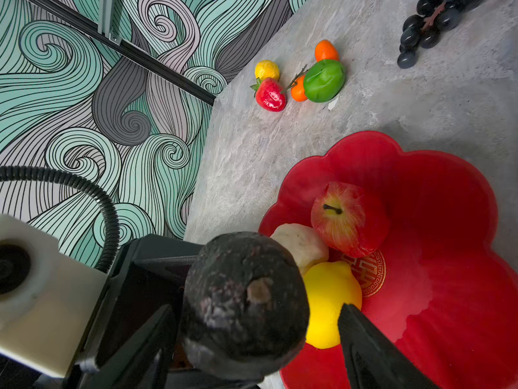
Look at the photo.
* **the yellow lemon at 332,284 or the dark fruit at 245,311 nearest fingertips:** the dark fruit
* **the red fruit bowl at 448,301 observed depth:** 17.1 cm
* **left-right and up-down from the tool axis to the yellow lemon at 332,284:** right 7.3 cm / down 7.6 cm
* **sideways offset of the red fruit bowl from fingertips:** right 15.3 cm
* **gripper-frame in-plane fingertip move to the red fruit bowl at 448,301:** right 15.3 cm / down 6.2 cm
